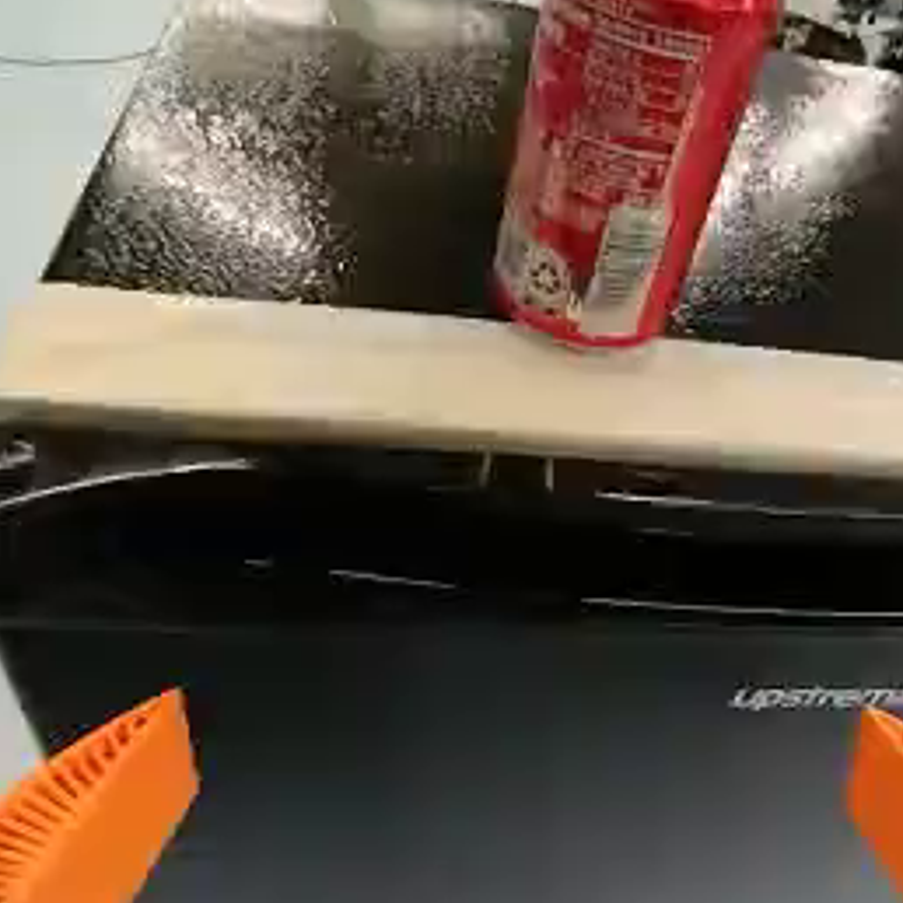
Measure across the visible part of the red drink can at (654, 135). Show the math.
Real size ≈ 5.5 cm
Edge pixels: (526, 89), (727, 162)
Size in pixels = √((727 - 526)² + (162 - 89)²) = 214 px
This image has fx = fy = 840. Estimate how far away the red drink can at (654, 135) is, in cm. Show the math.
Distance = focal length × real size / size in pixels = 840 × 5.5 / 214 = 21.6 cm
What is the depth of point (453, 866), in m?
0.324
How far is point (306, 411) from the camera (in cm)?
21.5
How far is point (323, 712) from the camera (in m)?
0.234
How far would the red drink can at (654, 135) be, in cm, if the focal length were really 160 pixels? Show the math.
Distance = focal length × real size / size in pixels = 160 × 5.5 / 214 = 4.1 cm
